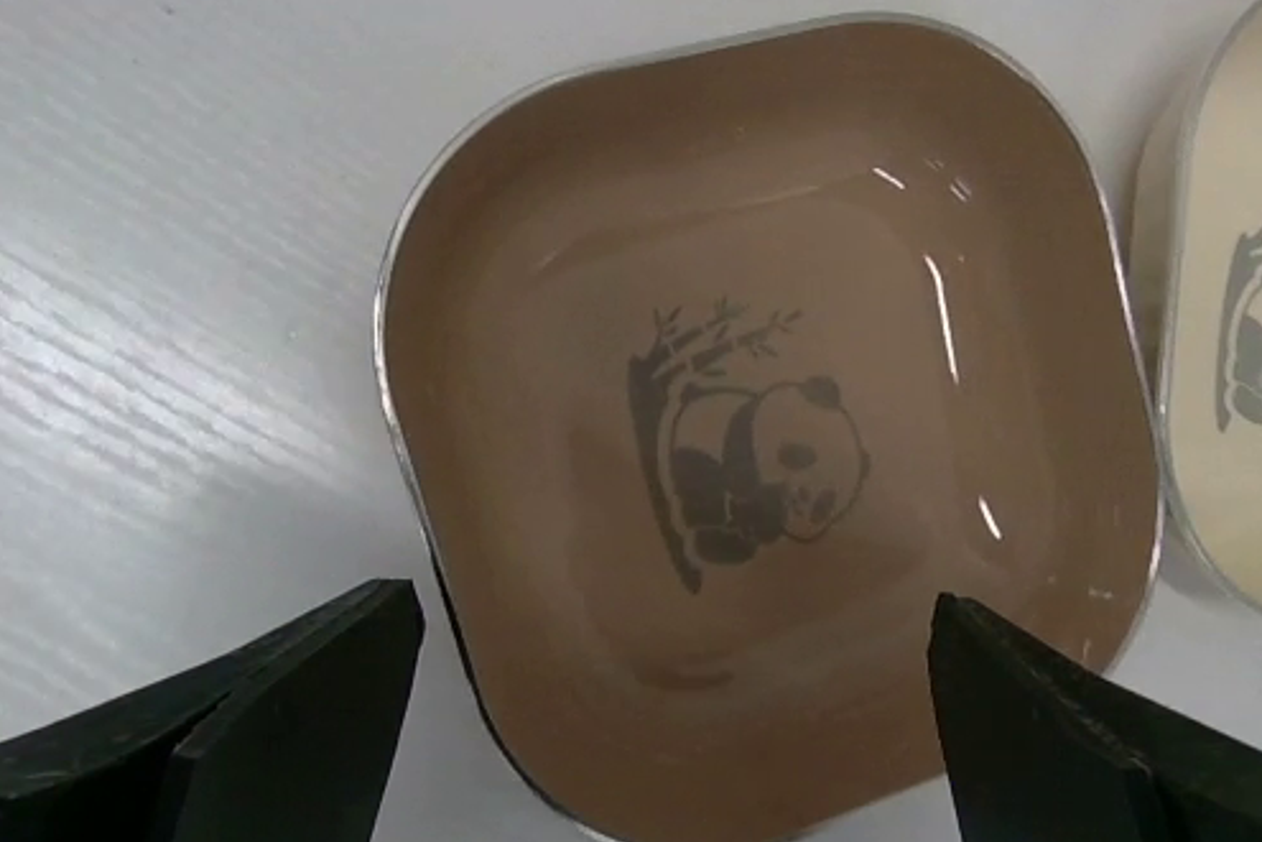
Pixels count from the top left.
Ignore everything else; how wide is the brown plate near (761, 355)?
Roughly 0.147m.
